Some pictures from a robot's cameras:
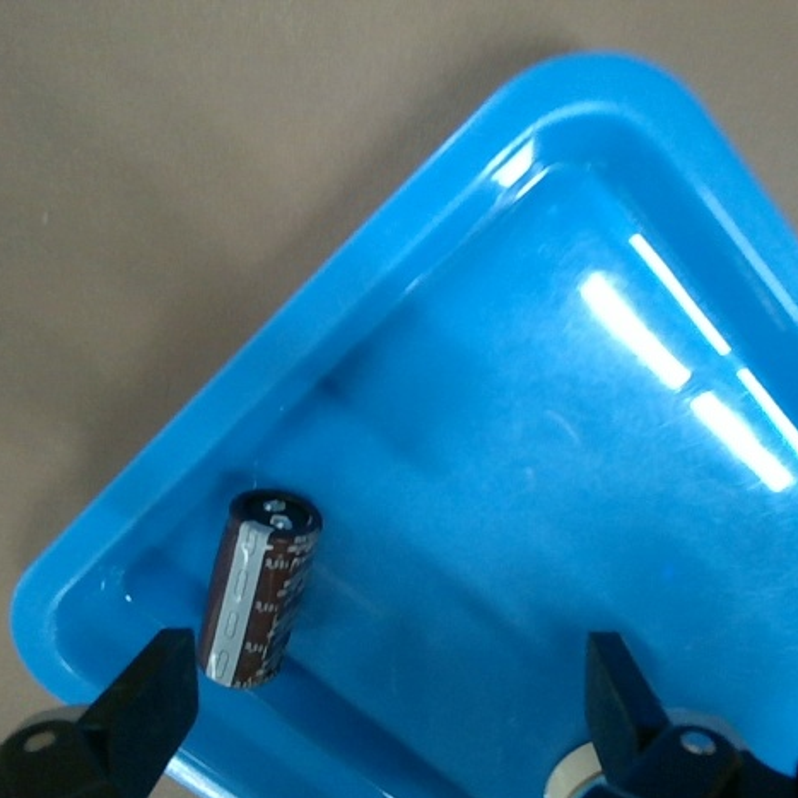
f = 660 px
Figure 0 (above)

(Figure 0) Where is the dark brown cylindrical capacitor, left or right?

left

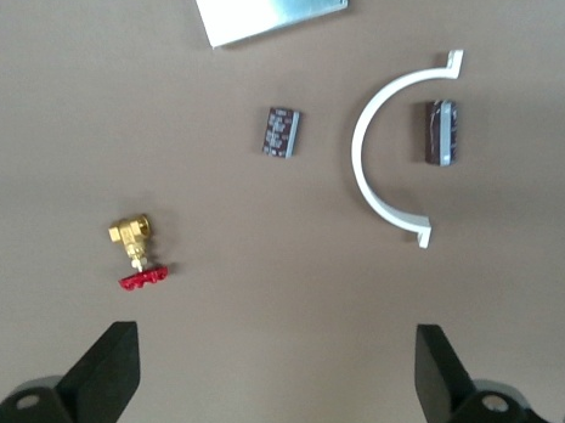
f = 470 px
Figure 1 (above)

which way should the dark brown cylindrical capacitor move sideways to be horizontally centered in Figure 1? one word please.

left

